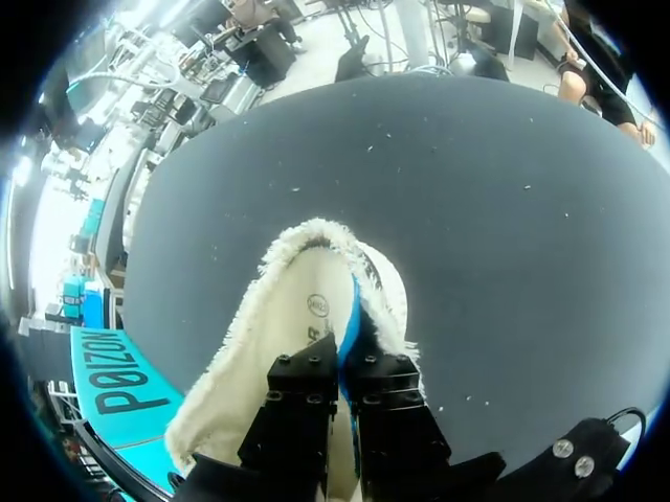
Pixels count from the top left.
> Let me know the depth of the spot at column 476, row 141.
About 12.3 centimeters from the camera.
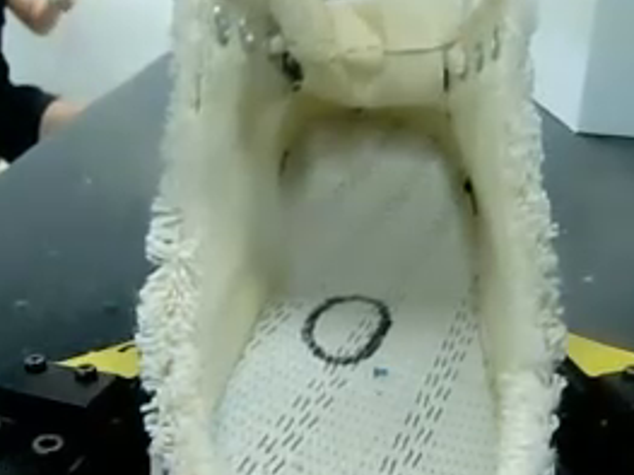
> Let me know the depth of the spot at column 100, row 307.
About 16.0 centimeters from the camera.
